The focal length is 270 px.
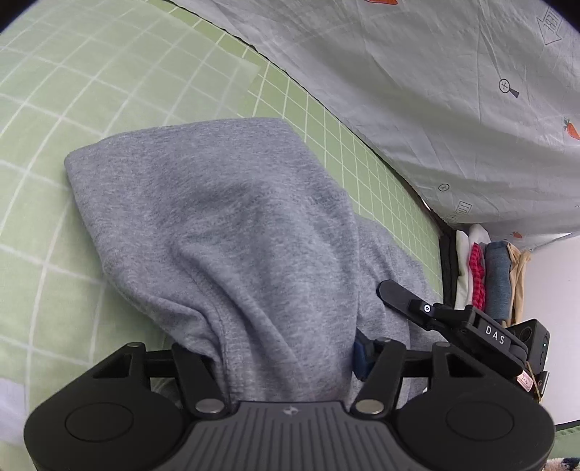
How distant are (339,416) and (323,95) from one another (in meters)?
0.465

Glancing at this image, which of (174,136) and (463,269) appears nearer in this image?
(174,136)

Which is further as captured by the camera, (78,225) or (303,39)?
(303,39)

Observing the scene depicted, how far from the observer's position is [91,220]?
0.107 meters

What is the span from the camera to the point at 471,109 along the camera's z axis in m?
0.339

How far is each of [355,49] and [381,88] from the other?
82 millimetres

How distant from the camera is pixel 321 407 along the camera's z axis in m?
0.061

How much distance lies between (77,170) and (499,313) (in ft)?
2.434

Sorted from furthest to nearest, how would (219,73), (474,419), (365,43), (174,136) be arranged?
(365,43) → (219,73) → (174,136) → (474,419)

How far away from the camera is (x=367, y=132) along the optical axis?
0.446m

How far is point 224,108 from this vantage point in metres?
0.253

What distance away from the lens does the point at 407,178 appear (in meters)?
0.541

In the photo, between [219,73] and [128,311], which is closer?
[128,311]

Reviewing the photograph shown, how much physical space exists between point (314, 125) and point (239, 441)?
0.417 meters

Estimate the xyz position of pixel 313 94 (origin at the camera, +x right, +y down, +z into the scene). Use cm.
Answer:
(3.9, -28.3, 38.5)

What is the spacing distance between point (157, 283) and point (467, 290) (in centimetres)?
66.4

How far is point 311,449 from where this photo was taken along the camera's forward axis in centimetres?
4.7

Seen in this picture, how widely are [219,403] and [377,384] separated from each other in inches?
1.74

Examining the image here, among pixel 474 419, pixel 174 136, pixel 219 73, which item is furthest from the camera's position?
pixel 219 73

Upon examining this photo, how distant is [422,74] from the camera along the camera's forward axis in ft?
1.038

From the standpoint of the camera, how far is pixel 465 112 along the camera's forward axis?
13.71 inches

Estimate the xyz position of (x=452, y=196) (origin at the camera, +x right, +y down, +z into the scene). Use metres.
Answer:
(0.391, -0.165, 0.552)

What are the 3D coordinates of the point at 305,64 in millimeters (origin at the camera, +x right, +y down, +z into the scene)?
(25, -313, 339)
